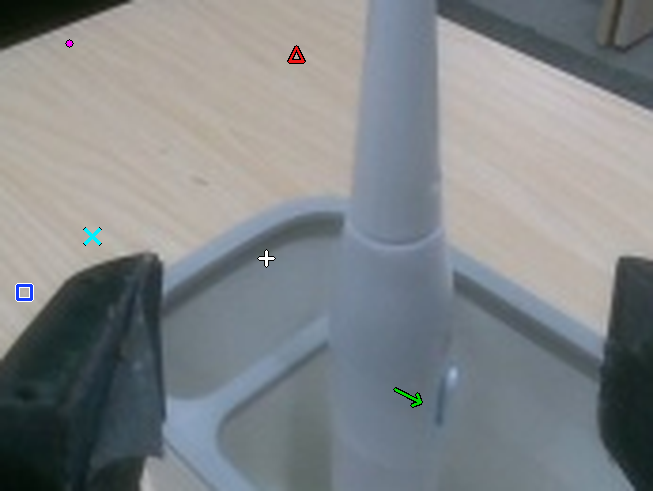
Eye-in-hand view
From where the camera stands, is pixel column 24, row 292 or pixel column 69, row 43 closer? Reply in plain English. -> Looks like pixel column 24, row 292.
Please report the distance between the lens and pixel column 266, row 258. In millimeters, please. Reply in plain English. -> 201 mm from the camera.
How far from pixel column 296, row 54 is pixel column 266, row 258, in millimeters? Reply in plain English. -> It's about 300 mm.
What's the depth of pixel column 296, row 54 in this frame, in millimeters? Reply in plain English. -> 479 mm or so.
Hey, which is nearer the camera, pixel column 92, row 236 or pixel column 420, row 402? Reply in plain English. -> Closer: pixel column 420, row 402
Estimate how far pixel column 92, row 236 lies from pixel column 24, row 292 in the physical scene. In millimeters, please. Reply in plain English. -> Close to 41 mm.
